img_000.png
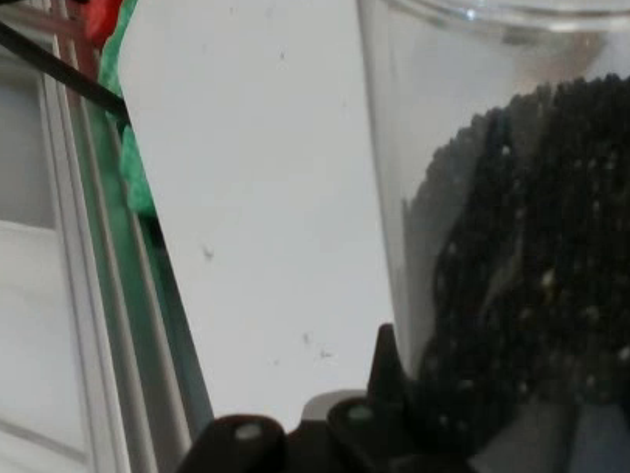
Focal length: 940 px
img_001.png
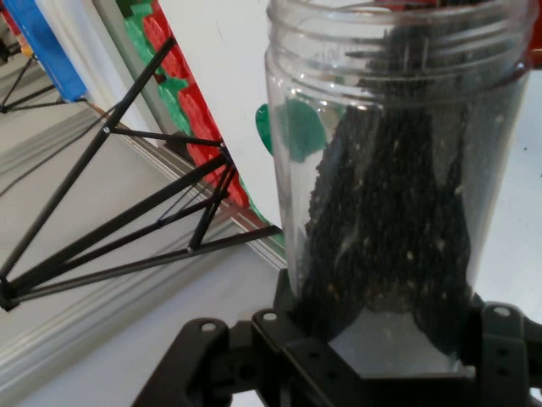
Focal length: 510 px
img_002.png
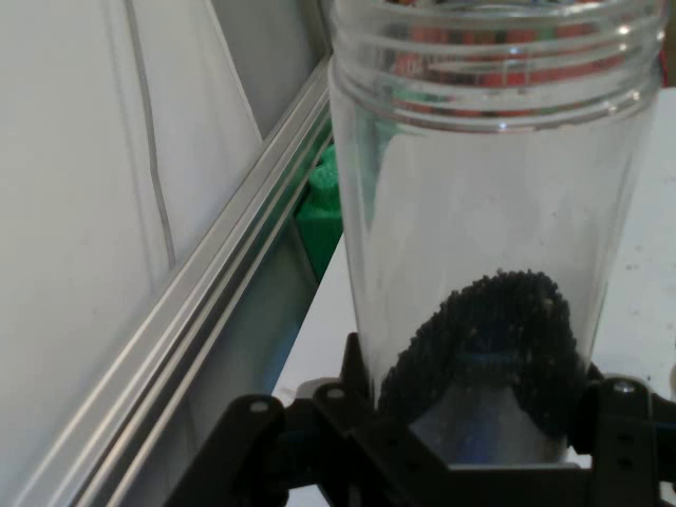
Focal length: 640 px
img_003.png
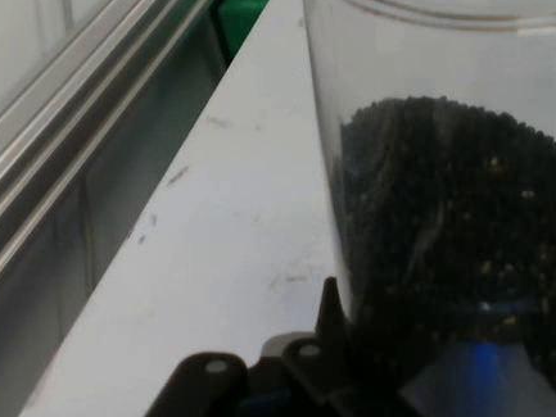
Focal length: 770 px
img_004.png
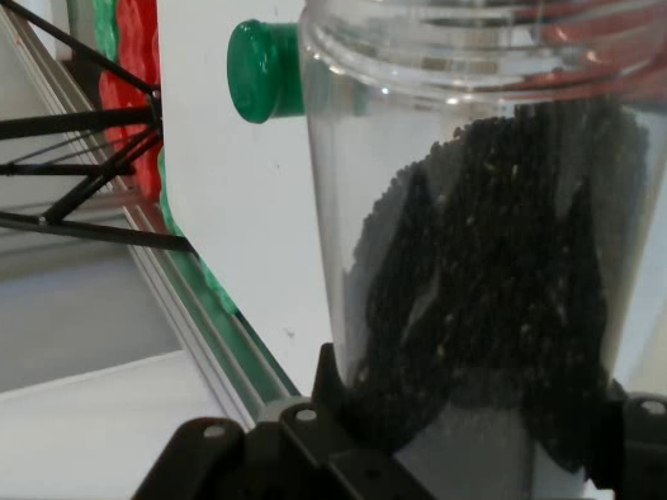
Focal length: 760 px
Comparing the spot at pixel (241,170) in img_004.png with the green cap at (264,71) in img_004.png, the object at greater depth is the spot at pixel (241,170) in img_004.png.
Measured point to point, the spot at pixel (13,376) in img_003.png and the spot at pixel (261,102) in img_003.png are 34.3 centimetres apart.
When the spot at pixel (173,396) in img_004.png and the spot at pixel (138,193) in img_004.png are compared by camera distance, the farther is the spot at pixel (138,193) in img_004.png.
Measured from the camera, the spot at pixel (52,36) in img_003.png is 71.1 centimetres away.
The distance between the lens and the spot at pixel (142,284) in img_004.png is 104.8 centimetres.
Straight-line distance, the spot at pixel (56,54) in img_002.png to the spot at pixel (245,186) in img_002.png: 27.2 centimetres.
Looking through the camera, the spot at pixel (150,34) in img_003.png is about 71.2 centimetres away.
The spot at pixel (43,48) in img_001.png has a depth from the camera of 184.2 centimetres.
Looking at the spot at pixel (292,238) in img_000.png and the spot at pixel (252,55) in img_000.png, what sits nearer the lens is the spot at pixel (292,238) in img_000.png.
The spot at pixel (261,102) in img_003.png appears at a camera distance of 51.7 centimetres.
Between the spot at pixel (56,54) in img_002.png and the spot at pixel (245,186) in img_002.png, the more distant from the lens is the spot at pixel (245,186) in img_002.png.
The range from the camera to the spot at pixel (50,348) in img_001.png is 107.3 centimetres.
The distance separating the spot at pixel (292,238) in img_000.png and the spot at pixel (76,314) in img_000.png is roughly 38.0 centimetres.
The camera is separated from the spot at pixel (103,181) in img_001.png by 178.5 centimetres.
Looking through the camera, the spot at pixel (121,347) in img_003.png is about 37.5 centimetres away.
